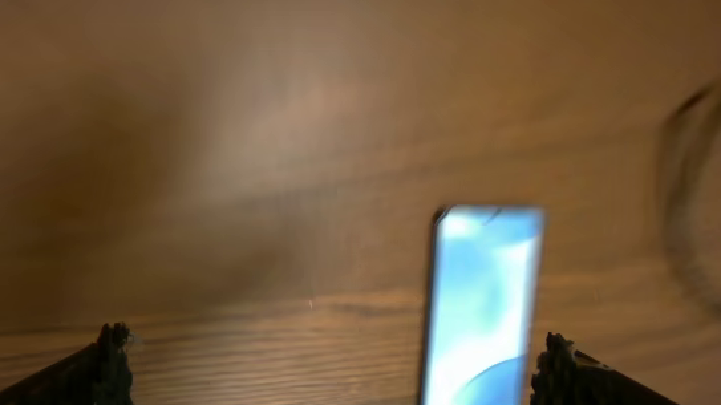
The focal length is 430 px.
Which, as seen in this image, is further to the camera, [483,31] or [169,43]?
[483,31]

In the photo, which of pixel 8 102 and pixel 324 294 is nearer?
pixel 8 102

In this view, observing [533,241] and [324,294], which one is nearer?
[324,294]

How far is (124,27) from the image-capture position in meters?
0.209

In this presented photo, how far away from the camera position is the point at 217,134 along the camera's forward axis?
229 millimetres

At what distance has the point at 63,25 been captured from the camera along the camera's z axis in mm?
200

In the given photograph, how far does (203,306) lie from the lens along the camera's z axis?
234 millimetres

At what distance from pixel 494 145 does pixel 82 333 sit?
0.870 ft

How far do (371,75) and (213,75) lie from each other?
89mm

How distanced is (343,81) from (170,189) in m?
0.113

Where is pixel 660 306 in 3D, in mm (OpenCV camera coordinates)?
(242, 84, 357)

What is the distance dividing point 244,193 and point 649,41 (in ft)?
1.018

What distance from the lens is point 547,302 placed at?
0.316 meters

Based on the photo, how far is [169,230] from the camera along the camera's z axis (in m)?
0.224

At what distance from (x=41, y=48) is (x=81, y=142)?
0.047 m

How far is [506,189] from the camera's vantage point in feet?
0.967

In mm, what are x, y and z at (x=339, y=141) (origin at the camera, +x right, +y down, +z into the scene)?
(-13, -35, 252)

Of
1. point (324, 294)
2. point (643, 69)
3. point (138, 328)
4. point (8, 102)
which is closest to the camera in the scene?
point (8, 102)

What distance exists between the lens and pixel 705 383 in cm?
38.6

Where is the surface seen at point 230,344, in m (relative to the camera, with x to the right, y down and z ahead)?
(-0.074, 0.081, 0.241)

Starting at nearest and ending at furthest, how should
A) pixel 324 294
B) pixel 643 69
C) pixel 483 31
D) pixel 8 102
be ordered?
pixel 8 102
pixel 324 294
pixel 483 31
pixel 643 69

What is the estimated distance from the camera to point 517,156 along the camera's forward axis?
29.5 cm

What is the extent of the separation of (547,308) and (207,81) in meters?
0.274
